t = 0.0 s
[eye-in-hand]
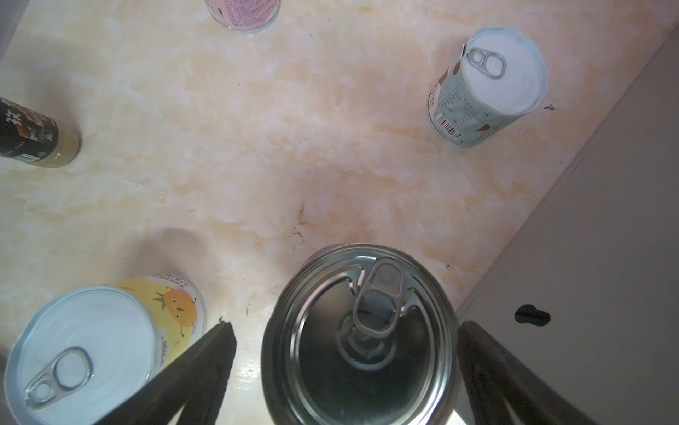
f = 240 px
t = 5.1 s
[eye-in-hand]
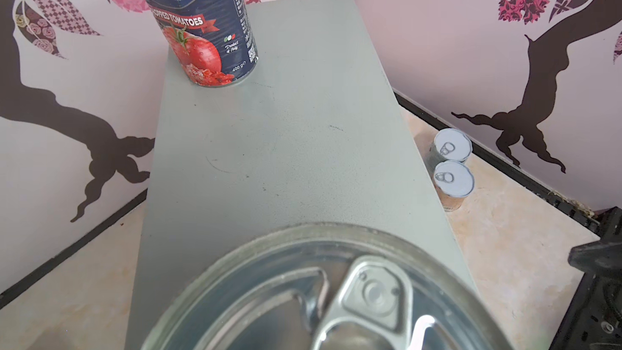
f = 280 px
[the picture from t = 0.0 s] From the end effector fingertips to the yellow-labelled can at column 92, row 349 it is 0.148 metres.
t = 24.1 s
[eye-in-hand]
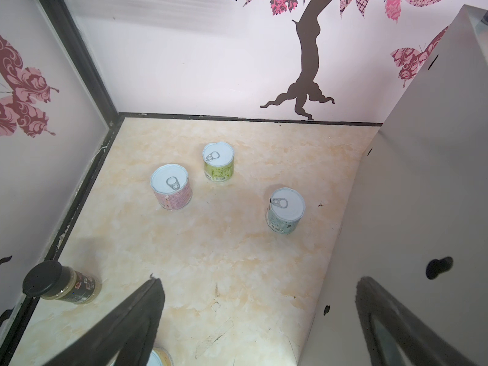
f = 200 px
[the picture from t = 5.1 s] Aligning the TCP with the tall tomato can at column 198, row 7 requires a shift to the left.
